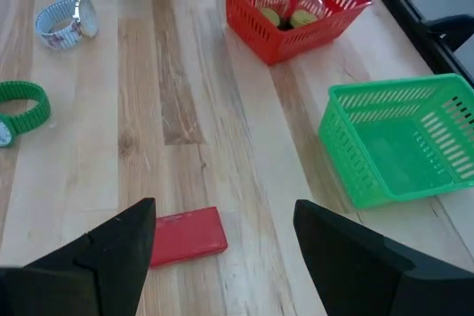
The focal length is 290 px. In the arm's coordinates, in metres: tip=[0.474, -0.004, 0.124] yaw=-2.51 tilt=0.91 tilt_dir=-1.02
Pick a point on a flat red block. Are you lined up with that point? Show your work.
Flat red block: pixel (184, 239)
Going straight down, the gripper lands at: (194, 275)
Offset right in the picture ~ -0.010 m
Offset up in the picture ~ 0.022 m
Picture right, in the arm's axes = (cos(yaw), sin(yaw)) = (cos(-2.51), sin(-2.51)) = (-0.807, -0.590)
Picture up, in the arm's axes = (-sin(yaw), cos(yaw)) = (0.590, -0.807)
Move = offset right * picture right + offset up * picture up = -0.010 * (-0.807, -0.590) + 0.022 * (0.590, -0.807) = (0.021, -0.012) m
Goal = tip + move = (0.474, -0.004) + (0.021, -0.012) = (0.495, -0.016) m
Length of the move = sqrt(0.021**2 + (-0.012)**2) = 0.024 m
Lined up (within 0.02 m)? 0.024 >= 0.02, so no
